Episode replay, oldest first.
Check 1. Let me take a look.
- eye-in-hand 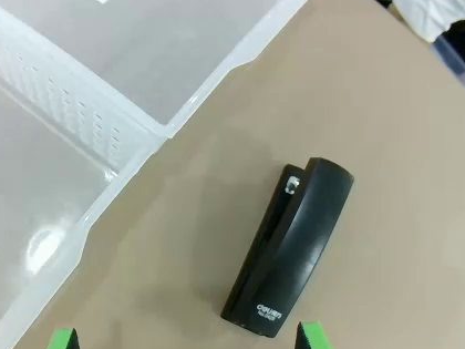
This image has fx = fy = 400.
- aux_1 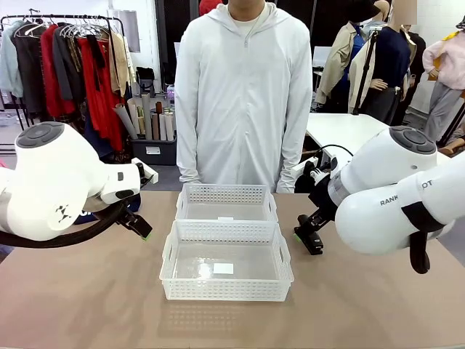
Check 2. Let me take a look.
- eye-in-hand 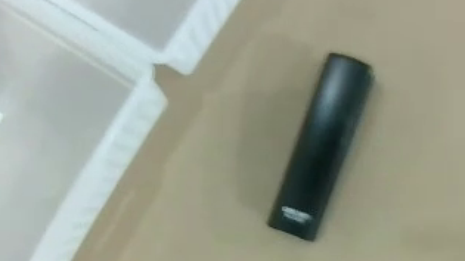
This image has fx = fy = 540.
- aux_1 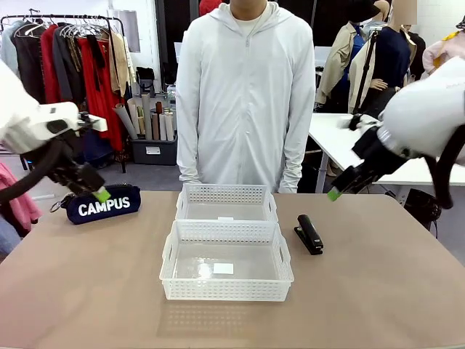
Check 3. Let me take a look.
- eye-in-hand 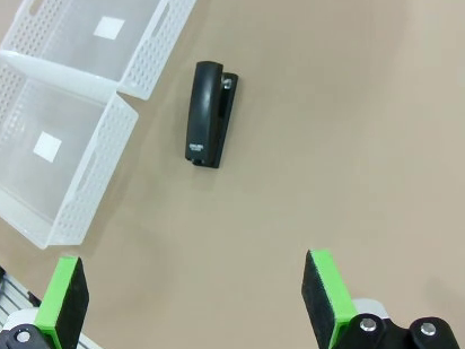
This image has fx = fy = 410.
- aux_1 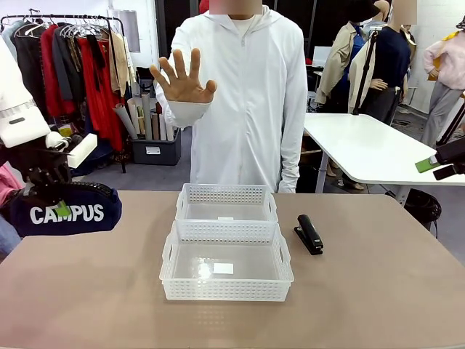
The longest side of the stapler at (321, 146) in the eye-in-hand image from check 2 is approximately 0.110 m.
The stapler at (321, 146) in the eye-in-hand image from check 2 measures 0.030 m across.
